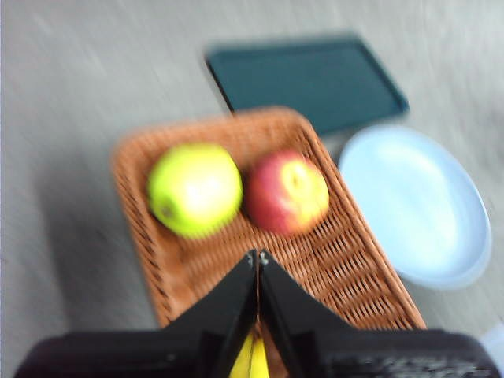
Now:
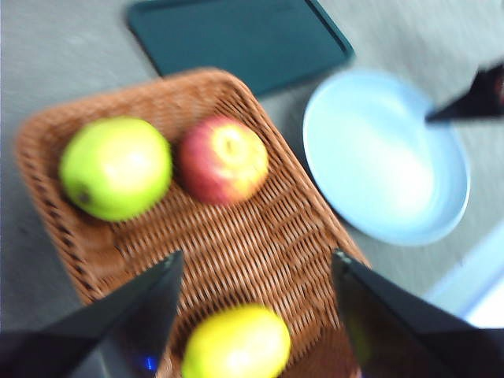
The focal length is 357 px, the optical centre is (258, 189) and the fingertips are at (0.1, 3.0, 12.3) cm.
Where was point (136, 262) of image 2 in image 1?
[198, 279]
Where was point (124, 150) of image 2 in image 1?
[205, 173]
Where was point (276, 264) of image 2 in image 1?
[323, 297]
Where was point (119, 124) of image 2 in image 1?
[200, 150]
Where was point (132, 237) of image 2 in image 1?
[196, 255]
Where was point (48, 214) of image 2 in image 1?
[135, 222]
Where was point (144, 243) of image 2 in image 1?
[206, 262]
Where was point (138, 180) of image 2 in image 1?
[215, 202]
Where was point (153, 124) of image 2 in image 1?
[228, 153]
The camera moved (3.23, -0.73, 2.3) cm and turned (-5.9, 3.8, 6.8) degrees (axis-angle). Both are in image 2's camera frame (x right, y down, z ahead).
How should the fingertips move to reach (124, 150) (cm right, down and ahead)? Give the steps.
In image 1: (205, 173)
Lens distortion: small
Without the rotation = (205, 173) rotated by (5.9, -3.8, -6.8) degrees = (176, 143)
Disparity in x = 176 - 124 = 52 px
Pixels from centre = 176 - 258 = -82 px
Depth = (focal length * move right - pixels from centre * move ahead) / disparity = (357 * 3.23 - (-82) * 2.3) / 52 = (1153.11 - (-188.6)) / 52 = 1341.71 / 52 = 25.8 cm
Right of the camera = (x - centre x) * depth / focal length = (124 - 258) * 25.8 / 357 = -9.7 cm
Down from the camera = (y - centre y) * depth / focal length = (150 - 189) * 25.8 / 357 = -2.8 cm
Offset = (right, down, depth) - fingertips = (-9.7, -2.8, 25.8) - (0.1, 3.0, 12.3) = (-9.8, -5.8, 13.5) cm
Would the fingertips close on that exact spot? no
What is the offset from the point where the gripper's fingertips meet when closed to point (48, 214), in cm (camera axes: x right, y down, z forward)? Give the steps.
In image 1: (135, 222)
Lens distortion: small
Without the rotation = (135, 222) rotated by (5.9, -3.8, -6.8) degrees = (112, 202)
Disparity in x = 112 - 48 = 64 px
Pixels from centre = 112 - 258 = -146 px
Depth = (focal length * move right - pixels from centre * move ahead) / disparity = (357 * 3.23 - (-146) * 2.3) / 64 = (1153.11 - (-335.8)) / 64 = 1488.91 / 64 = 23.3 cm
Right of the camera = (x - centre x) * depth / focal length = (48 - 258) * 23.3 / 357 = -13.7 cm
Down from the camera = (y - centre y) * depth / focal length = (214 - 189) * 23.3 / 357 = 1.6 cm
Offset = (right, down, depth) - fingertips = (-13.7, 1.6, 23.3) - (0.1, 3.0, 12.3) = (-13.8, -1.4, 11.0) cm
Would the fingertips close on that exact spot? no
